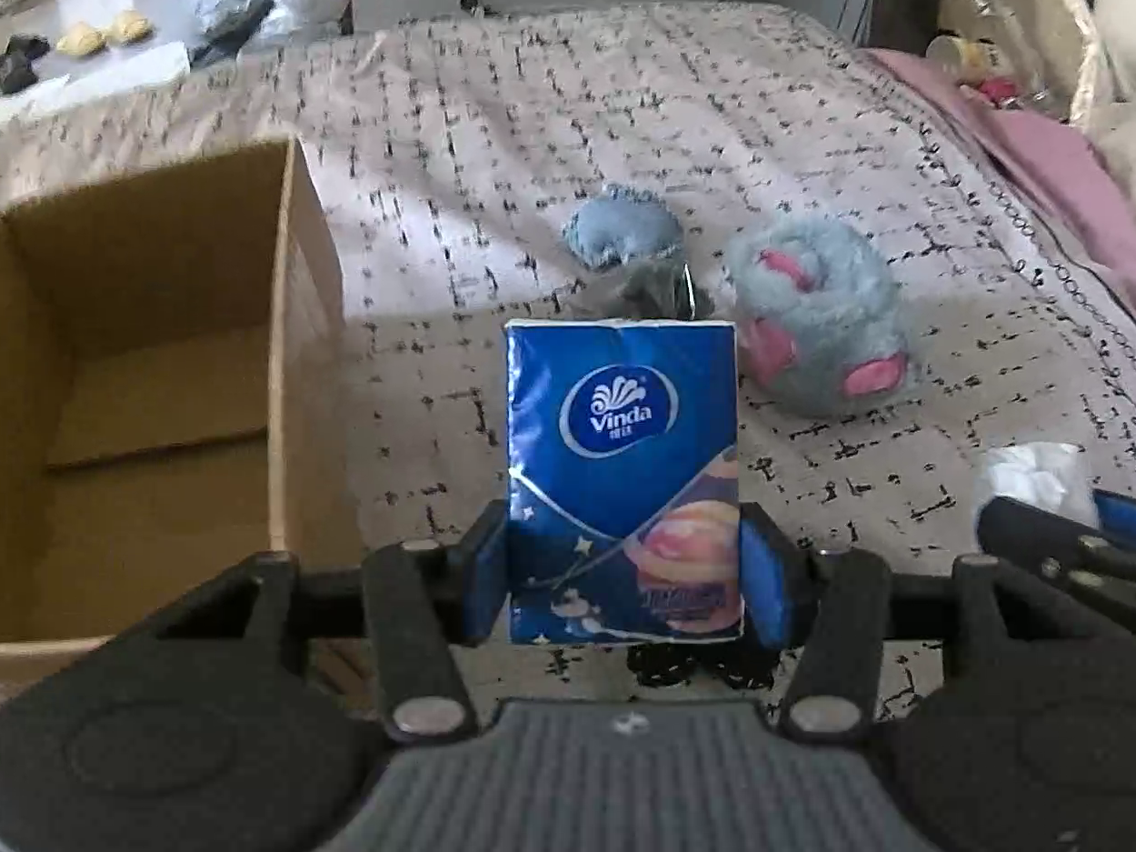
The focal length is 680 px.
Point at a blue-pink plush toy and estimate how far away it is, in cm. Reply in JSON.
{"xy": [821, 329], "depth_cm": 27.3}
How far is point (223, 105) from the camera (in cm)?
42.2
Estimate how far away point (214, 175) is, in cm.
23.3
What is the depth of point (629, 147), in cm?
43.6
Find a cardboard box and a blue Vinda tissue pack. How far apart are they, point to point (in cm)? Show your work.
Cardboard box: at (124, 411), depth ~ 24.7 cm
Blue Vinda tissue pack: at (619, 411), depth ~ 14.0 cm
Difference in the image plane ~ 22.9 cm
Depth difference = 24.7 - 14.0 = 10.7 cm
Total distance = sqrt(difference in the image plane**2 + depth difference**2) = sqrt(22.9**2 + 10.7**2) = 25.3 cm
